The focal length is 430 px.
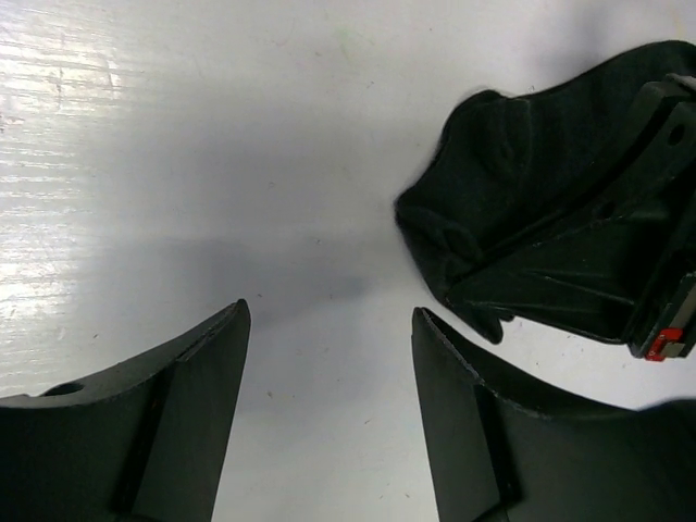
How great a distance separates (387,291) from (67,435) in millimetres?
172

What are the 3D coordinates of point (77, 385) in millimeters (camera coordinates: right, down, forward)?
(-49, 22, 78)

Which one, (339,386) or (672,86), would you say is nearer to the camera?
(672,86)

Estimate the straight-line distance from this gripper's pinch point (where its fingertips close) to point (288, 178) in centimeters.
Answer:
6.4

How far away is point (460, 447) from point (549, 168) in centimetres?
19.1

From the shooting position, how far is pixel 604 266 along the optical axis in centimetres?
18.2

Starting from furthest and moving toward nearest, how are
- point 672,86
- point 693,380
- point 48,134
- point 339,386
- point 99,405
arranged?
1. point 693,380
2. point 339,386
3. point 672,86
4. point 48,134
5. point 99,405

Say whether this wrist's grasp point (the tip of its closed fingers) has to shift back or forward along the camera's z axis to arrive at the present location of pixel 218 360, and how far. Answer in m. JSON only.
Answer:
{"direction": "back", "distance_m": 0.034}

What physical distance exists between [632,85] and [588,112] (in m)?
0.037

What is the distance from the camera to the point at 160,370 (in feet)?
0.285

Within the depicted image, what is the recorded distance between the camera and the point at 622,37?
0.237m

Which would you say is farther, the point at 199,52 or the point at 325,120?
the point at 325,120

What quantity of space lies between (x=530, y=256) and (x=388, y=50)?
10.9cm

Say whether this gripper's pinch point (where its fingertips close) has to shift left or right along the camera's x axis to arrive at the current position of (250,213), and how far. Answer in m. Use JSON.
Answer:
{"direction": "left", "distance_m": 0.034}

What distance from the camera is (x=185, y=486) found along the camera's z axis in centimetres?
9.4

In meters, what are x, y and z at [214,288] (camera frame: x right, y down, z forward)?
(-0.055, 0.010, 0.179)

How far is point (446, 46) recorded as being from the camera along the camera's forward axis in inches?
7.61

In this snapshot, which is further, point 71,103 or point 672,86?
point 672,86

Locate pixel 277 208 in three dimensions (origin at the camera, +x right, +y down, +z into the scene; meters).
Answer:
(-0.029, -0.024, 0.181)

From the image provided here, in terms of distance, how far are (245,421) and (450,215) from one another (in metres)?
0.143

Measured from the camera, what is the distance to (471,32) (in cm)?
19.7

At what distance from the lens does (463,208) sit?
0.220 m

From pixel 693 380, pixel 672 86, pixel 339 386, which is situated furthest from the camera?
pixel 693 380

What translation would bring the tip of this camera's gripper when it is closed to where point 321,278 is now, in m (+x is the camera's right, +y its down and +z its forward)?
(-0.006, -0.011, 0.049)

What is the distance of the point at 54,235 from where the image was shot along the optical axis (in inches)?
5.87

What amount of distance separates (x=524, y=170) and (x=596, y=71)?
2.82 inches

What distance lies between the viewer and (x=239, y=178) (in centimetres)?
17.1
